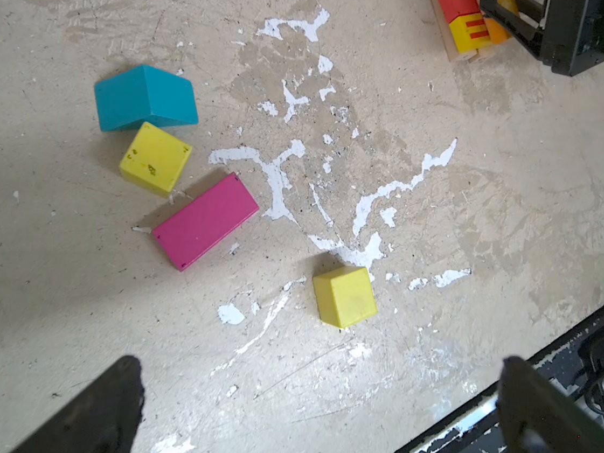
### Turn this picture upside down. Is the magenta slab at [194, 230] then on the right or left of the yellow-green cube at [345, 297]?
Right.

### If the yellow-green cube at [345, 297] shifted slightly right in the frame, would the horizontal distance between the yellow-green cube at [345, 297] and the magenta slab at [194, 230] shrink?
No.

